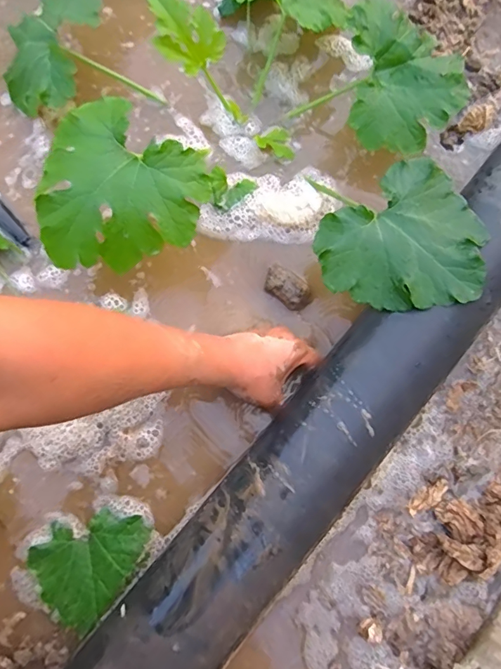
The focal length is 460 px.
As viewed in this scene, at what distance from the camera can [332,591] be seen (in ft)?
1.652

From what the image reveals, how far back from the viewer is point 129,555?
0.514m

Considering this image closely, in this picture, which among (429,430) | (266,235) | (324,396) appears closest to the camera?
(324,396)

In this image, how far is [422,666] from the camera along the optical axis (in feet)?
1.579

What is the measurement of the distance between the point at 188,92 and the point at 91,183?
261 millimetres

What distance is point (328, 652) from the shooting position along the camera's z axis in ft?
1.607

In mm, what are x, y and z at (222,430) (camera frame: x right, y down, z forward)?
(-34, 114, 549)

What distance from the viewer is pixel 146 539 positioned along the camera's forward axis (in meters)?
0.520

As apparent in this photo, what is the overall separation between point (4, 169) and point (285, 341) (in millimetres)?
469

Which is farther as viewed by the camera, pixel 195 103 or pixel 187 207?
pixel 195 103

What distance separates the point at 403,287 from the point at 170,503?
0.356m

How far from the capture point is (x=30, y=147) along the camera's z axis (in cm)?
65.4

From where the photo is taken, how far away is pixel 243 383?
501mm

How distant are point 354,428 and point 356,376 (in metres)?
0.057

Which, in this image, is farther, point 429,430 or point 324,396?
point 429,430

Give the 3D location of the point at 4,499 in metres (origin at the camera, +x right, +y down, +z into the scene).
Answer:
(-0.287, 0.193, 0.537)

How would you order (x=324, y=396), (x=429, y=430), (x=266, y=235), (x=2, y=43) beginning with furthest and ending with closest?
1. (x=2, y=43)
2. (x=266, y=235)
3. (x=429, y=430)
4. (x=324, y=396)

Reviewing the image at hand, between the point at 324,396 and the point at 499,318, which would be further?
the point at 499,318

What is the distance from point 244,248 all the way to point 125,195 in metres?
0.173

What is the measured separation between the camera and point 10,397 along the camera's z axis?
1.006 feet

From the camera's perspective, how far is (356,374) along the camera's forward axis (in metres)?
0.492

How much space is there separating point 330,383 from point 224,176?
0.313 meters

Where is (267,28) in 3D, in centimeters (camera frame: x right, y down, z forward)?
(2.6, -46.3, 69.9)
